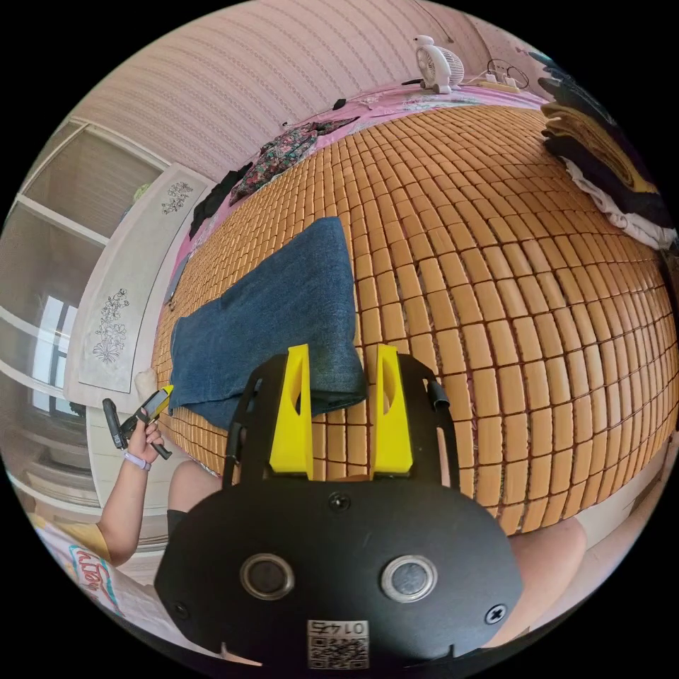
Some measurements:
- point x=201, y=237 depth from viewpoint: 0.84 meters.
- point x=481, y=482 depth (from camera): 0.11 meters.
- dist point x=201, y=237 to point x=472, y=355: 1.28 meters.
- front-most of point x=196, y=207, point x=494, y=296: Point x=494, y=296.
